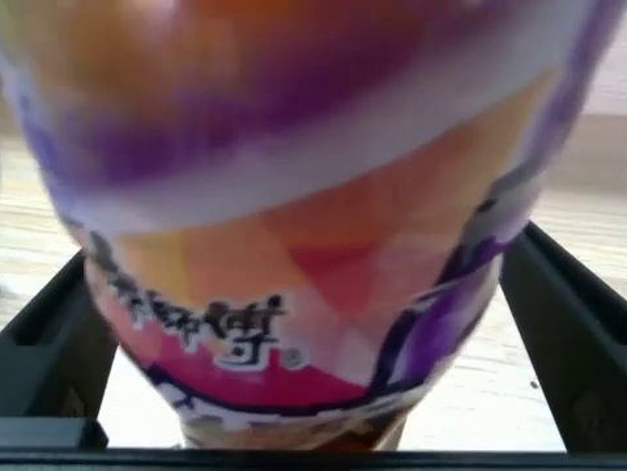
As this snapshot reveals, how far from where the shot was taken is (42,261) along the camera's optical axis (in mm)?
241

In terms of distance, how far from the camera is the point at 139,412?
0.584ft

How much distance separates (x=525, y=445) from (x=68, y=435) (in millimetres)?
178

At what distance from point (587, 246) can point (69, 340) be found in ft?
0.93

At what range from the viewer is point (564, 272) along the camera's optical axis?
0.312 feet

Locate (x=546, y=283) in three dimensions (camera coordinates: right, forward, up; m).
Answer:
(0.049, 0.094, -0.010)

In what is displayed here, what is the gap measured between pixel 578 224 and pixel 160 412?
0.873 feet

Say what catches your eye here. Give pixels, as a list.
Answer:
- bottle [301,223]

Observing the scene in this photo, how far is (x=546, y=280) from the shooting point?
9.4 cm

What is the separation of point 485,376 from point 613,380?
133 mm

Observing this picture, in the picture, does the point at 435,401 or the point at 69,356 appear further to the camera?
the point at 435,401

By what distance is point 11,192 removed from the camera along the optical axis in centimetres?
29.1

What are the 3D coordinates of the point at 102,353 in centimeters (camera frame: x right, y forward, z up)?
(-4.5, 8.9, -2.5)

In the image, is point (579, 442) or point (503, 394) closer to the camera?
point (579, 442)

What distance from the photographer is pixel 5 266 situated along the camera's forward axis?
0.24m

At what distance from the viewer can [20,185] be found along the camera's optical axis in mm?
298

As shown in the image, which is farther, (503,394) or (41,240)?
(41,240)

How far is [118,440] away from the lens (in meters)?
0.17
